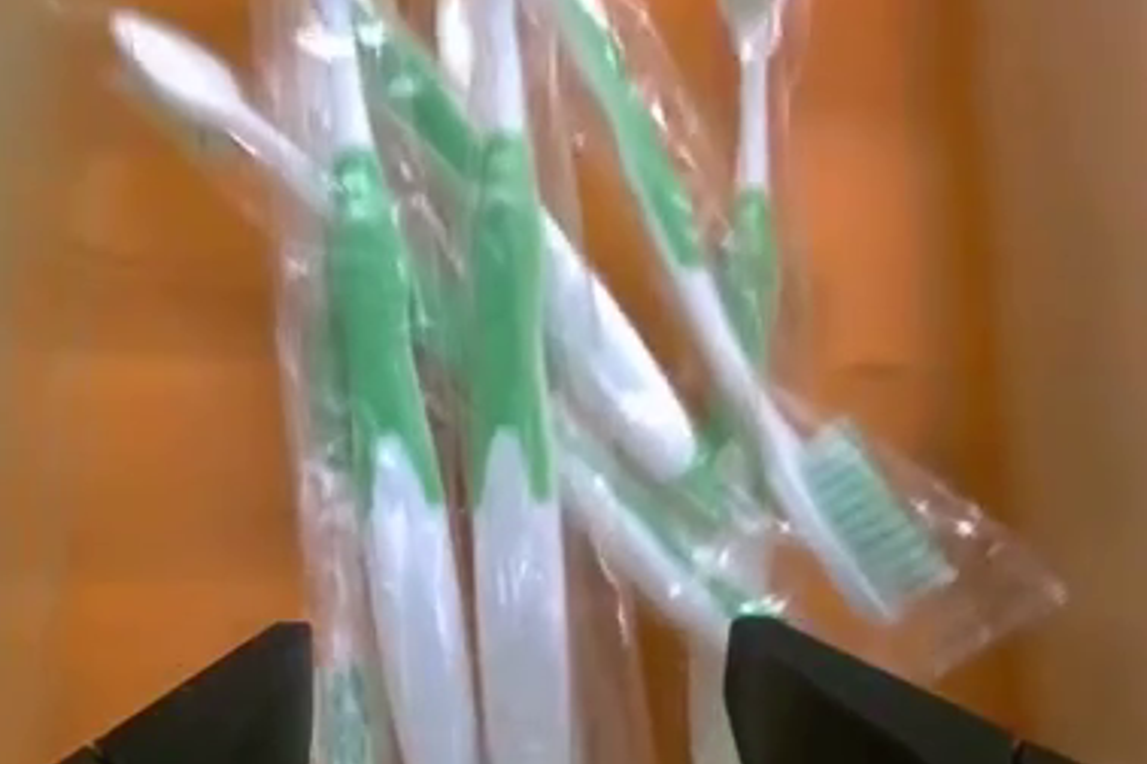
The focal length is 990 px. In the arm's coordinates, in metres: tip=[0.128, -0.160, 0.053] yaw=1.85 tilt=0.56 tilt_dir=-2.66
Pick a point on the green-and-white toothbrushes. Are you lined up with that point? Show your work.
Green-and-white toothbrushes: pixel (487, 456)
Where the gripper would land: (549, 655)
Offset right in the image ≈ -0.009 m
Offset up in the image ≈ 0.032 m
Image right, in the arm's axes = (cos(yaw), sin(yaw)) = (cos(1.85), sin(1.85)) = (-0.276, 0.961)
Image up, in the arm's axes = (-sin(yaw), cos(yaw)) = (-0.961, -0.276)
Move = offset right · image right + offset up · image up = -0.009 · (-0.276, 0.961) + 0.032 · (-0.961, -0.276) = (-0.028, -0.017) m
Target = tip + move = (0.128, -0.160) + (-0.028, -0.017) = (0.100, -0.177) m
Distance to move = √((-0.028)² + (-0.017)²) = 0.033 m
Lined up (within 0.02 m)? 0.033 ≥ 0.02, so no
